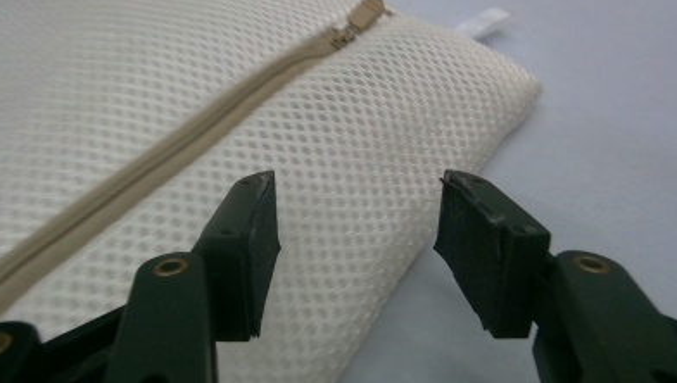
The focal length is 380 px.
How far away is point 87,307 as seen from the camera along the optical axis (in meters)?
0.099

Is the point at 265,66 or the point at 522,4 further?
the point at 522,4

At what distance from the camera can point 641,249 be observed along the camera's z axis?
0.453 feet

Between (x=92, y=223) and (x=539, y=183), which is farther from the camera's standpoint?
(x=539, y=183)

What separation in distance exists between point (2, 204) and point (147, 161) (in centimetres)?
4.7

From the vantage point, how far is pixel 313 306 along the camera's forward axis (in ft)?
0.353

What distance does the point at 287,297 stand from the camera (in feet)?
0.358

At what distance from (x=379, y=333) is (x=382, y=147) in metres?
0.067

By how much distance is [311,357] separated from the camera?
101 mm

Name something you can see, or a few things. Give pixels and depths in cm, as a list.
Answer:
- small white tag (484, 23): 20.5 cm

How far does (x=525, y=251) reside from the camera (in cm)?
7.0

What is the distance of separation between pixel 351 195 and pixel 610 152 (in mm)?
118

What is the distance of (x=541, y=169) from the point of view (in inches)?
6.25

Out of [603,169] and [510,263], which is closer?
[510,263]

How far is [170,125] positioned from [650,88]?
217mm

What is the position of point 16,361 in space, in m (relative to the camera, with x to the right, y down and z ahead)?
(-0.046, 0.024, 0.053)

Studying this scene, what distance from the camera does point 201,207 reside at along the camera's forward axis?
117mm

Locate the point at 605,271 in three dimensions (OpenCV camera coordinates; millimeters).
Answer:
(46, 14, 65)
